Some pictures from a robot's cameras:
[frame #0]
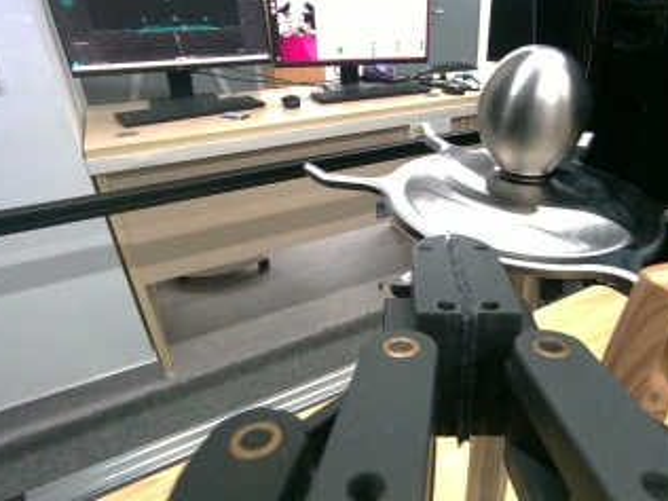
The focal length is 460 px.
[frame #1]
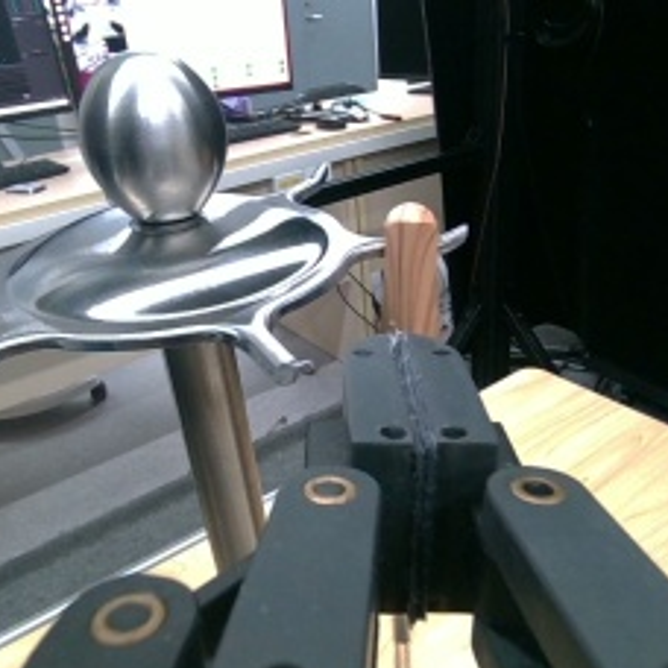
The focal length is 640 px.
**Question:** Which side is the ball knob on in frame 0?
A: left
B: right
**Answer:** B

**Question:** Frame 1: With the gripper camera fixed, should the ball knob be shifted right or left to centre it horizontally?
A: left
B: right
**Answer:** B

